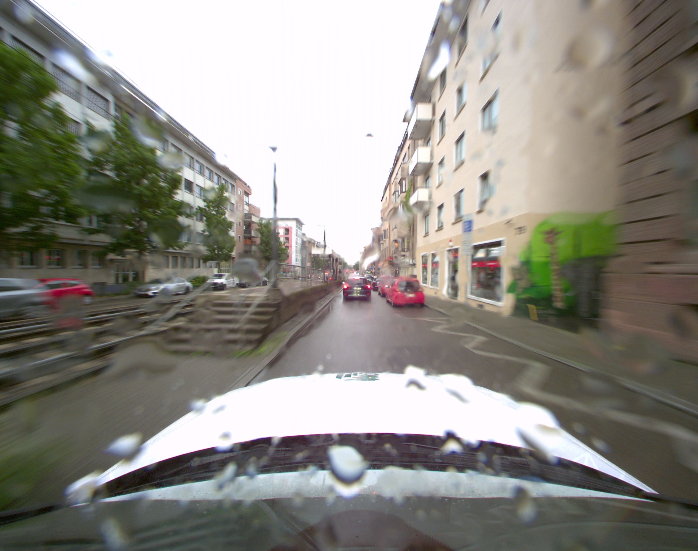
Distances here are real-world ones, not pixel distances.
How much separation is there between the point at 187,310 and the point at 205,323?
7.01 m

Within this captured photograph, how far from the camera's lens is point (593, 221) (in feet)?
28.0

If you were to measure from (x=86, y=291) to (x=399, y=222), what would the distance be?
26196 mm

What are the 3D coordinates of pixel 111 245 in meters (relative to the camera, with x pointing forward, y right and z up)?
(18.93, -17.60, 2.03)

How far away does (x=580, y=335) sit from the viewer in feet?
21.2

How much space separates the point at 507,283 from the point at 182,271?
34.9 metres

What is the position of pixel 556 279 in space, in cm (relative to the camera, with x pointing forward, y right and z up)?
(861, 667, -20)

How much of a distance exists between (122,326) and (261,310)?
5.23 metres

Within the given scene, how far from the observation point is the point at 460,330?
7.47 meters

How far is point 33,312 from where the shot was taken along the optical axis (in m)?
9.19

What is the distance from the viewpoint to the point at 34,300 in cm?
920

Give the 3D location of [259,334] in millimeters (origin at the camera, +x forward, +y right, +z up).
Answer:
(5633, -2033, -1283)

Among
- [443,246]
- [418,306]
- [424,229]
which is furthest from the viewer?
[424,229]

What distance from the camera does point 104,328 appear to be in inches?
298

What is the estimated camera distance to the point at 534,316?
8.60 metres

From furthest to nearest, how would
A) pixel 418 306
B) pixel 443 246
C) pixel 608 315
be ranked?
pixel 443 246, pixel 418 306, pixel 608 315

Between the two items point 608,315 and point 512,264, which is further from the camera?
point 512,264

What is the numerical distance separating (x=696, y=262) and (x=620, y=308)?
1409mm

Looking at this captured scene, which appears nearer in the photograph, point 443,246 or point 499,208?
point 499,208

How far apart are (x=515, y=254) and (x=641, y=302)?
172 inches

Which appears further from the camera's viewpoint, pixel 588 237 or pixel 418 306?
pixel 418 306

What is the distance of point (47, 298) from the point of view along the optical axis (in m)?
9.52

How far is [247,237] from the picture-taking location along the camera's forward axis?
50.4 m
